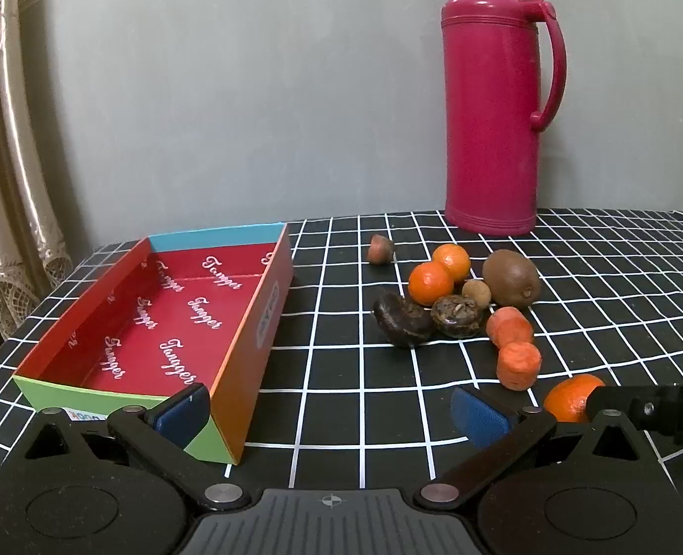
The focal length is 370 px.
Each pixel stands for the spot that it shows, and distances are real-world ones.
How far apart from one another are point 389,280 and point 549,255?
0.202m

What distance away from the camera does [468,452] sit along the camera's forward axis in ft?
0.610

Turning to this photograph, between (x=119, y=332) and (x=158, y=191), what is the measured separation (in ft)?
1.074

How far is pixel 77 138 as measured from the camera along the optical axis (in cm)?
50.1

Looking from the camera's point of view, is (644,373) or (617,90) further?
(617,90)

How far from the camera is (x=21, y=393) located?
0.757ft

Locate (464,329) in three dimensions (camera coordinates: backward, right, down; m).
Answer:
(-0.269, 0.094, 0.039)

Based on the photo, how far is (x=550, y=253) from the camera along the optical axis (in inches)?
15.35

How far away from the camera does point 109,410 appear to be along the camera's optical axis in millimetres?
169

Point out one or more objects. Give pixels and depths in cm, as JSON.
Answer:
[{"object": "tall magenta thermos jug", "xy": [495, 101], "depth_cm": 36.8}, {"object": "small brown nut", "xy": [380, 250], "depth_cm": 37.6}, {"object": "kiwi", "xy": [511, 278], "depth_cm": 28.2}, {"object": "open red cardboard box", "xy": [165, 323], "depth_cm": 32.0}]

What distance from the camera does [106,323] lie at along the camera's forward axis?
0.952 feet

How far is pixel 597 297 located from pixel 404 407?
23.9 cm

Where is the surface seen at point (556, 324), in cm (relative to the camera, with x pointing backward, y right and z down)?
(-27.8, 18.6, 3.8)

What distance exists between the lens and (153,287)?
0.374 m

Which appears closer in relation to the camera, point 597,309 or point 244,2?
point 597,309

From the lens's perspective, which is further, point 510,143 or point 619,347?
point 510,143

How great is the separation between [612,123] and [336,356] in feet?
1.975

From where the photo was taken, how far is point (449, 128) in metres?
0.436
